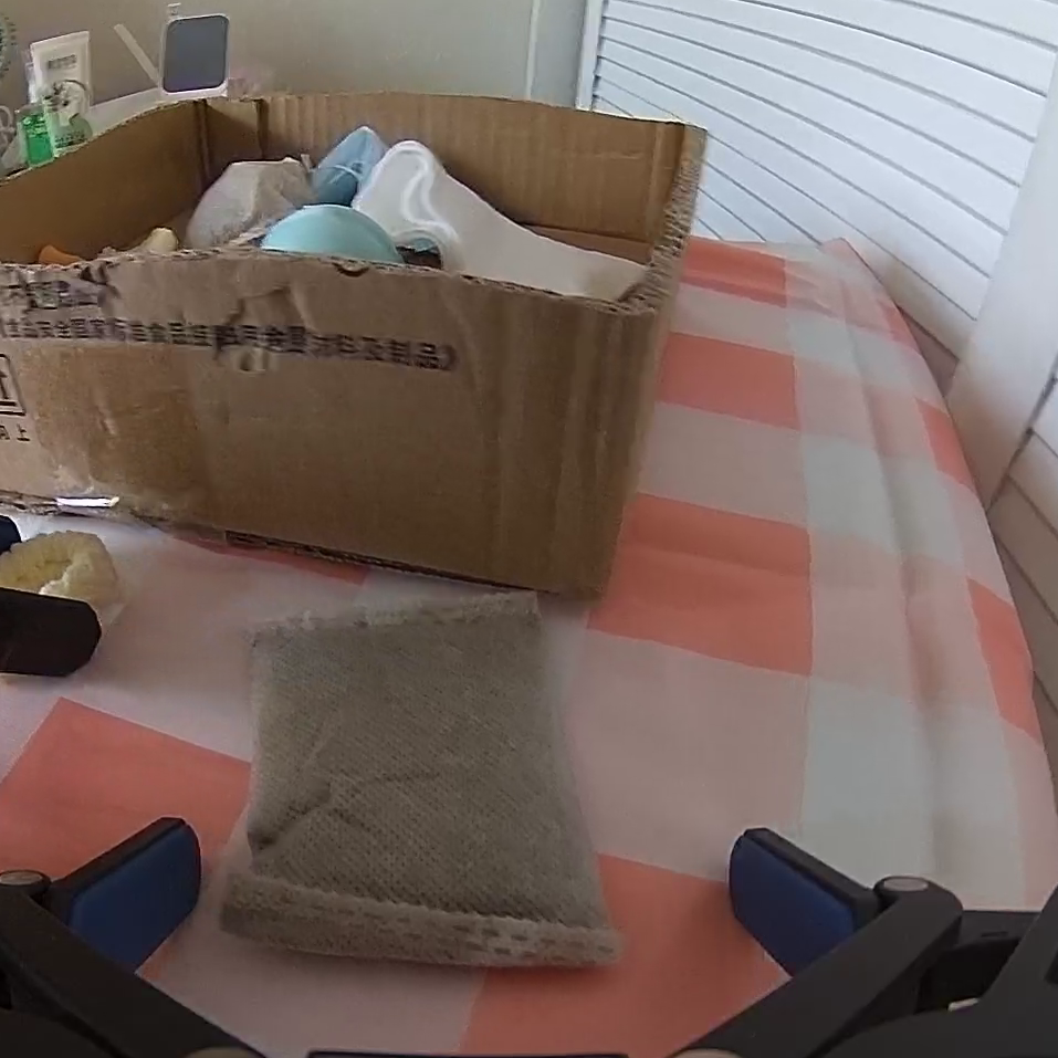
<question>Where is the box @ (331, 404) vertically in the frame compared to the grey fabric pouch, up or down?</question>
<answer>up</answer>
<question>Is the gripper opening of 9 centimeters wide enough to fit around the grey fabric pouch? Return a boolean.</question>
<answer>true</answer>
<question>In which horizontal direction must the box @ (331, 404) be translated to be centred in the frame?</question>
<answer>right</answer>
